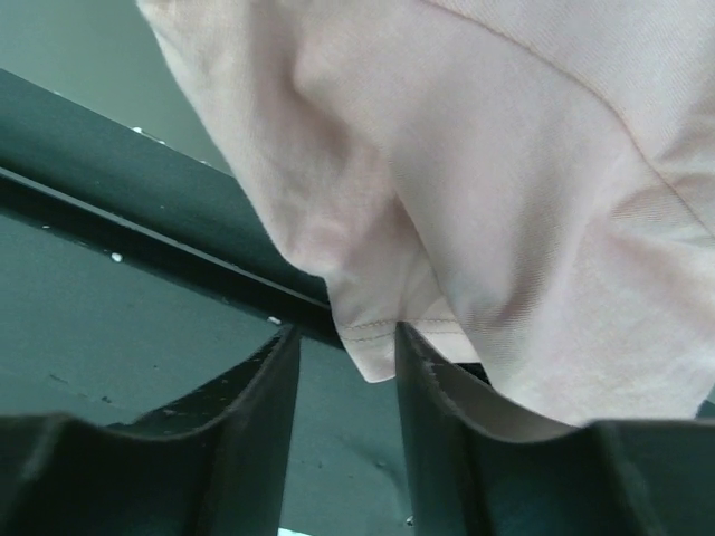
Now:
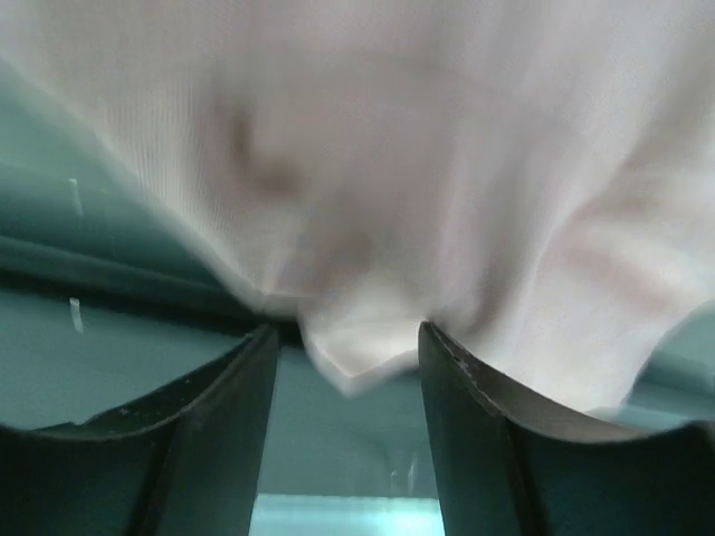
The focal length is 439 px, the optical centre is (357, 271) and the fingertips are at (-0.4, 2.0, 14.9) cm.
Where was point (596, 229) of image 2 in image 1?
[640, 218]
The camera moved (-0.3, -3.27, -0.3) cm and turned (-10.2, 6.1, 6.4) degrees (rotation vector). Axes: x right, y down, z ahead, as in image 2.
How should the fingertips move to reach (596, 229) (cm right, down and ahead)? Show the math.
In image 1: (640, 218)
Lens distortion: small
Corrected for the turn = (640, 218) rotated by (10.2, -6.1, -6.4) degrees = (577, 113)
Shift in y = 113 - 229 = -116 px
Pixels from centre = 113 - 271 = -158 px
Depth = (focal length * move down - pixels from centre * move ahead) / shift = (439 * (-3.27) - (-158) * (-0.3)) / (-116) = (-1435.53 - 47.4) / (-116) = -1482.93 / (-116) = 12.8 cm
Right of the camera = (x - centre x) * depth / focal length = (596 - 357) * 12.8 / 439 = 7.0 cm
Down from the camera = (y - centre y) * depth / focal length = (229 - 271) * 12.8 / 439 = -1.2 cm
Offset = (right, down, depth) - fingertips = (7.0, -1.2, 12.8) - (-0.4, 2.0, 14.9) = (7.4, -3.2, -2.1) cm
If I closed now, would that point be between the fingertips? no
